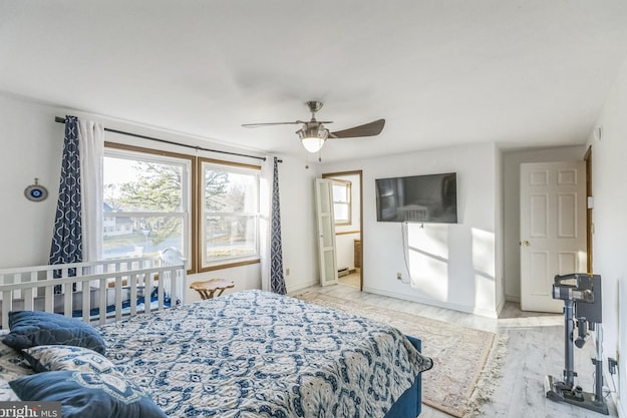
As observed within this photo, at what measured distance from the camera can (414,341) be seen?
2082 mm

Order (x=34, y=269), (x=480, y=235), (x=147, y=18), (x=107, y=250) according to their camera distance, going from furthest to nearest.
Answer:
(x=480, y=235), (x=107, y=250), (x=34, y=269), (x=147, y=18)

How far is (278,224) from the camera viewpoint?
4.63m

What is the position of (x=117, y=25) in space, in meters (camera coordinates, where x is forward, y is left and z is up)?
(1.54, 1.02, 0.95)

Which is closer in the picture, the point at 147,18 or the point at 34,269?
the point at 147,18

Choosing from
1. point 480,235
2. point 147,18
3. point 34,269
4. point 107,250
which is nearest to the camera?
point 147,18

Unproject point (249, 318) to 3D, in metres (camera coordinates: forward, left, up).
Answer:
(2.15, 0.47, -0.79)

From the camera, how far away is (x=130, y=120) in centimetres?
315

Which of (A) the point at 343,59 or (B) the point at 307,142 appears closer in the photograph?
(A) the point at 343,59

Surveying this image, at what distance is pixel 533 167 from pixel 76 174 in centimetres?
542

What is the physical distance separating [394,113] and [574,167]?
2891 millimetres

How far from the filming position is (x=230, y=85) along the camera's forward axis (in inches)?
88.5

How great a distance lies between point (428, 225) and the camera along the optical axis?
4.46 m

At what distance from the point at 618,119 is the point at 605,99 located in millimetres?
589

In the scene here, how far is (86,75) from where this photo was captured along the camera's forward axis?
2117mm

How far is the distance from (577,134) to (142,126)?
5060 millimetres

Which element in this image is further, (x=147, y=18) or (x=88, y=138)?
(x=88, y=138)

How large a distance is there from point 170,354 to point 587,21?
2739 mm

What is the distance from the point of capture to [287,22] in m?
1.52

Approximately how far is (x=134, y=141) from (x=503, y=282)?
212 inches

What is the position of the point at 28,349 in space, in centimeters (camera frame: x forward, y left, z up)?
(125, 120, -59)

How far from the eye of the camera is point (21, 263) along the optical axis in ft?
8.61

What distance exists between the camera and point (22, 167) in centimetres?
266
